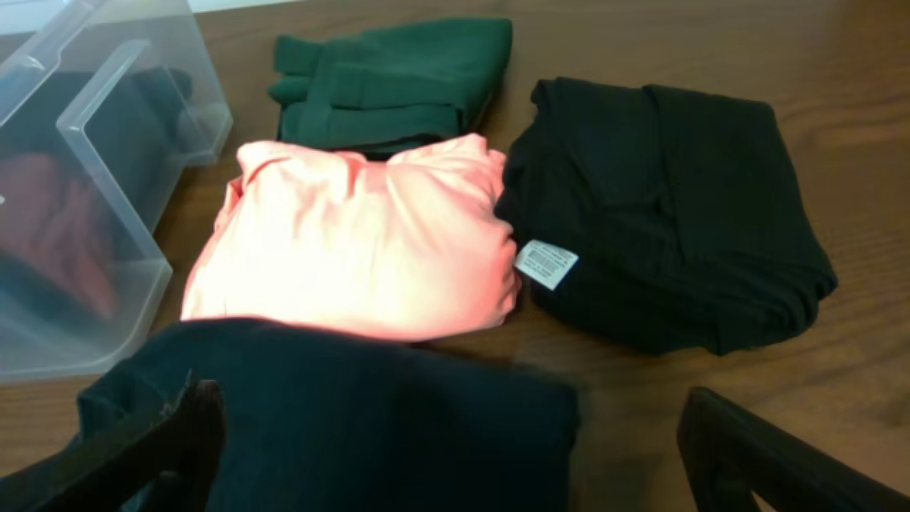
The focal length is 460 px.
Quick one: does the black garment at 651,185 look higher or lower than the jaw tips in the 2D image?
higher
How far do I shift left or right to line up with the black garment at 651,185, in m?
0.102m right
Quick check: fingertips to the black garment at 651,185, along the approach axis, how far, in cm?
15.8cm
